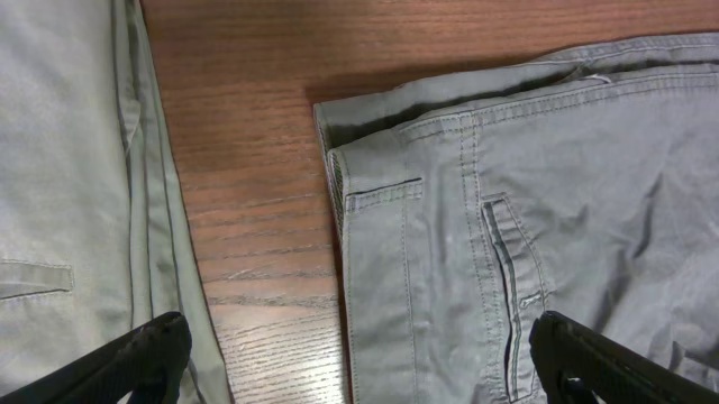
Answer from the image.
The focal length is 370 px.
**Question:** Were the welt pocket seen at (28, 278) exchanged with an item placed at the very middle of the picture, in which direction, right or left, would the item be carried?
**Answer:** left

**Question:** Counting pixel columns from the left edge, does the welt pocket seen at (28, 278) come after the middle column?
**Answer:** no

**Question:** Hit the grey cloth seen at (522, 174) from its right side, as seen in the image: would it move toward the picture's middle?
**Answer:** yes

